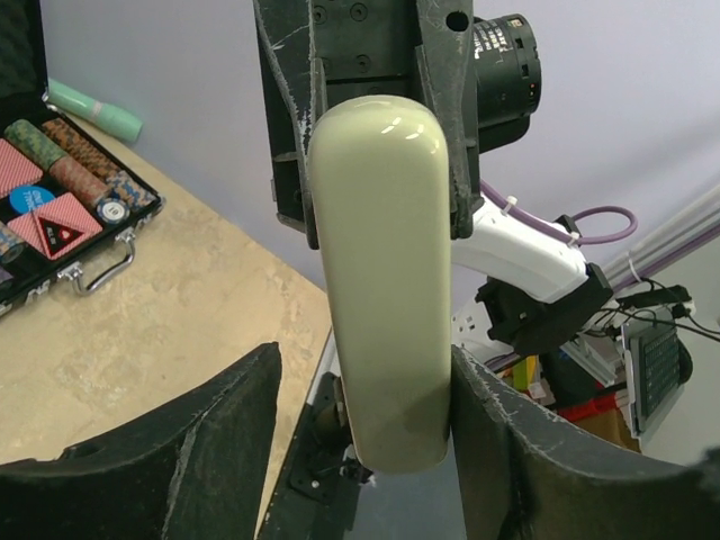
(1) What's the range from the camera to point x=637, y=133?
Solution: 66.9 centimetres
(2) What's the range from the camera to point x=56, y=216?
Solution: 63.2 centimetres
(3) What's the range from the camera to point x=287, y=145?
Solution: 18.1 centimetres
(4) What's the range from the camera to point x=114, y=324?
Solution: 62.4 centimetres
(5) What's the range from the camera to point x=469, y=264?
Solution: 39.7 centimetres
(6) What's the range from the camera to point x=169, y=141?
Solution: 82.0 centimetres
